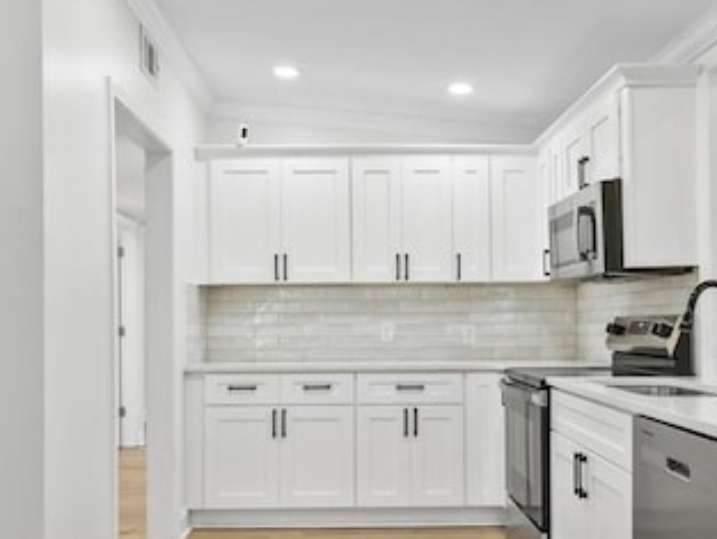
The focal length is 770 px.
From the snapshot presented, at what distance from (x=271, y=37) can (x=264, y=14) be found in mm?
295

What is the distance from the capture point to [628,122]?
3404 millimetres

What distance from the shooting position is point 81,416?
103 inches

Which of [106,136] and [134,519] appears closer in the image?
[106,136]

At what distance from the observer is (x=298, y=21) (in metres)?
3.73

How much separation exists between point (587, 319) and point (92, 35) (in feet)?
11.3

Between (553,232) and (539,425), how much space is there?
134 centimetres

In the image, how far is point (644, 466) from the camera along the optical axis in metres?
2.20

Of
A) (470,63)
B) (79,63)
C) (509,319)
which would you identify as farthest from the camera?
(509,319)

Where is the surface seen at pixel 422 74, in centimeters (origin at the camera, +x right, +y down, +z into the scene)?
(37, -110, 444)

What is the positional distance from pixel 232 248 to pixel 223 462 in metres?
1.33

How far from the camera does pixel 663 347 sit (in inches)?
134

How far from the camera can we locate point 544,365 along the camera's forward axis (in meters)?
4.48

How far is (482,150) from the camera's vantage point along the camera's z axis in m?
4.92

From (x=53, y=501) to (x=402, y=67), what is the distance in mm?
2956

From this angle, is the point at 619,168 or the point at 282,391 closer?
the point at 619,168

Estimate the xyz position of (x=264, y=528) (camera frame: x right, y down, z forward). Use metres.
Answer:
(-0.55, 1.53, 4.45)

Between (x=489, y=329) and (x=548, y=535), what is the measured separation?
2.03m

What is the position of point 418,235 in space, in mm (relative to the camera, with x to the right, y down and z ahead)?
(381, -212, 4916)

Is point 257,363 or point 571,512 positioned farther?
point 257,363

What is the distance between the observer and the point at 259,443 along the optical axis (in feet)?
14.6

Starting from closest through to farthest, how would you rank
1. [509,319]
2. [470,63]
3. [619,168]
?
1. [619,168]
2. [470,63]
3. [509,319]

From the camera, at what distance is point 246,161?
4893 mm
